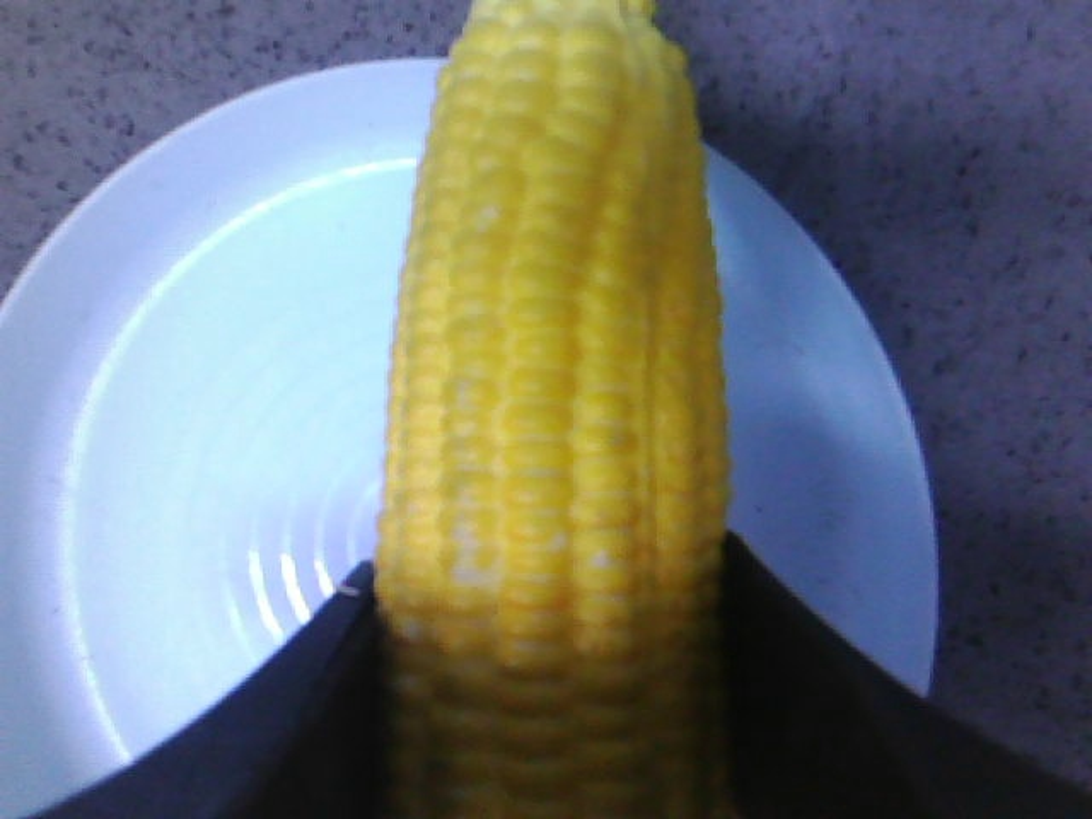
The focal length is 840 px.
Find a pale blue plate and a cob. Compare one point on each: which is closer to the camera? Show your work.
Pale blue plate: at (190, 391), depth ≈ 17.8 cm
Cob: at (557, 427), depth ≈ 9.1 cm
Depths: 9.1 < 17.8
Answer: cob
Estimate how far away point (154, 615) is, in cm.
17.4
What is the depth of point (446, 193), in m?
0.101
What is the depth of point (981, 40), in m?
0.166
